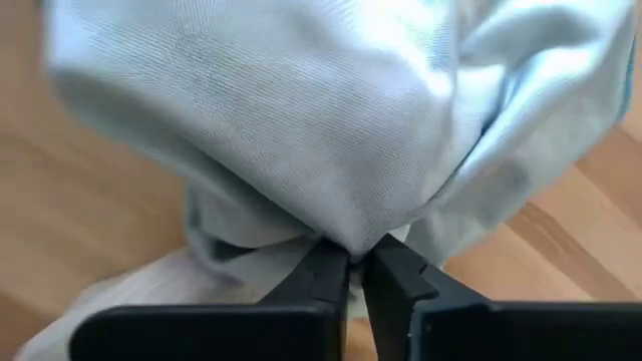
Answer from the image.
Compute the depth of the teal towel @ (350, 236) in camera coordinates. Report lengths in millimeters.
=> 92
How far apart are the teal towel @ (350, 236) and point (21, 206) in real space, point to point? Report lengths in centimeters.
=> 16.1
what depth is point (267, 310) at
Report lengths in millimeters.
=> 34
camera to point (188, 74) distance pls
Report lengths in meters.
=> 0.076
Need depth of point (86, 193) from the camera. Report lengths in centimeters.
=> 15.1
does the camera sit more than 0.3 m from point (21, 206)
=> No.
